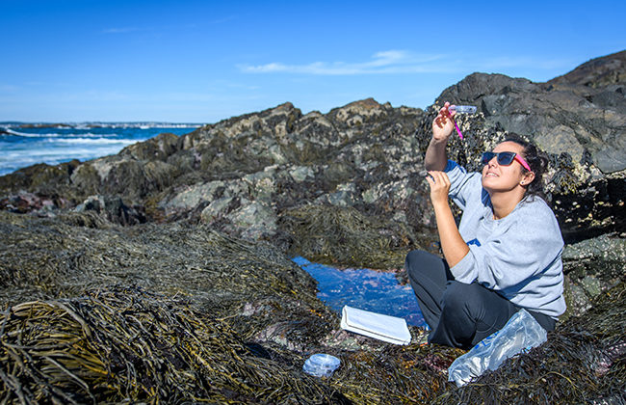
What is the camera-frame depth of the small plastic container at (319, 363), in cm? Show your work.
Opposite edges: (302, 365), (340, 365)
Actual size parallel to the image plane ≈ 19.3 cm
Size in the image = 340 − 302 = 38 px
Focal length ≈ 410 px
Depth = focal length × actual size / size in the image = 410 × 19.3 / 38 = 208.2 cm
